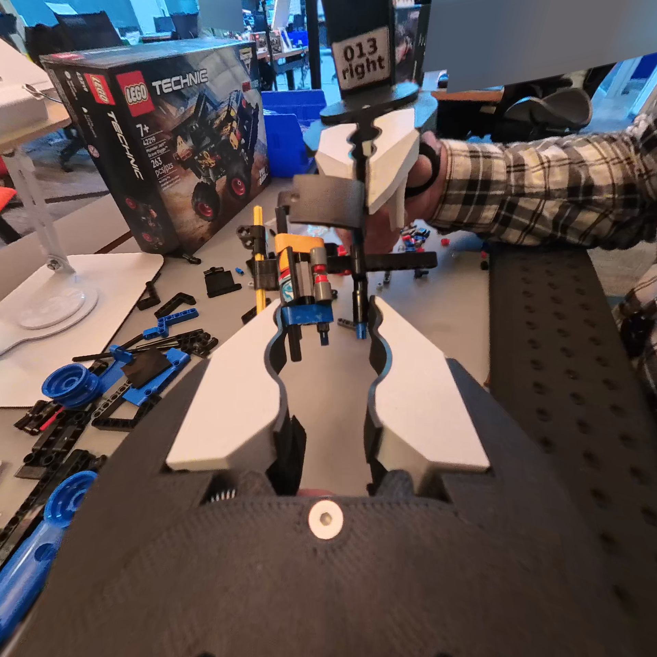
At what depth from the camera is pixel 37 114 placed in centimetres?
24.9

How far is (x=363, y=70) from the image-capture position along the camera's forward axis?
20.8 cm

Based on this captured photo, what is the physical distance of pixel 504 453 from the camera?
0.064 meters

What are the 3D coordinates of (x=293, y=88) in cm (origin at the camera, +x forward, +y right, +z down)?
(331.9, -42.2, -289.0)

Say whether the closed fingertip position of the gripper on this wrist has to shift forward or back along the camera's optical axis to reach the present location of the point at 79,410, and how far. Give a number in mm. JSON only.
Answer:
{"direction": "forward", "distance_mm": 74}

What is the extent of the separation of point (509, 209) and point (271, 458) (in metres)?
0.335

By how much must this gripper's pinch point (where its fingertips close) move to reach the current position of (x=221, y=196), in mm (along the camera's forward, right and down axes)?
(250, -156, -176)

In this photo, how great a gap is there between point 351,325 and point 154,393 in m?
0.183

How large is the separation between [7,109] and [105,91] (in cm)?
7.2

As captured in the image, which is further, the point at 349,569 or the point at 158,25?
the point at 158,25

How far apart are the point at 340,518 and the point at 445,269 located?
331 millimetres

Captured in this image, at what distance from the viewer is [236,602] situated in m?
0.040

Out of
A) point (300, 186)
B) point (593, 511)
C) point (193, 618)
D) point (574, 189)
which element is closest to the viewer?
point (193, 618)

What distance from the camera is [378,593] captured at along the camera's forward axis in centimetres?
4.1

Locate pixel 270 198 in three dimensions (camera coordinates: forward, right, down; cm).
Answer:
(48.4, -10.1, -22.8)

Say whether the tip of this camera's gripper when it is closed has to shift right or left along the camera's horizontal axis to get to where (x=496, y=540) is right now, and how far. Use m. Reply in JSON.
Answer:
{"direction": "right", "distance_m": 0.028}

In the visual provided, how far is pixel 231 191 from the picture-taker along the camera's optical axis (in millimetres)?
421

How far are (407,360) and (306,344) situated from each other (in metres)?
0.182

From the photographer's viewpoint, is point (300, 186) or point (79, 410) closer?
point (300, 186)

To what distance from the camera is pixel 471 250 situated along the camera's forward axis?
1.158ft

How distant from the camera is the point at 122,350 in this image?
24.8 cm

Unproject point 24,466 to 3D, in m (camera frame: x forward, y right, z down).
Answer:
(0.197, -0.218, 0.099)

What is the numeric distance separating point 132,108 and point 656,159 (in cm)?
48.7

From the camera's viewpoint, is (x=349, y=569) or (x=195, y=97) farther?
(x=195, y=97)

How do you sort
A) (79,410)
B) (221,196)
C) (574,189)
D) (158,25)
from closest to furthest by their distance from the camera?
(79,410)
(574,189)
(221,196)
(158,25)

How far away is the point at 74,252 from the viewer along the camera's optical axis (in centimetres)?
40.0

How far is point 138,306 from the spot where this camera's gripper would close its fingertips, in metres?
0.259
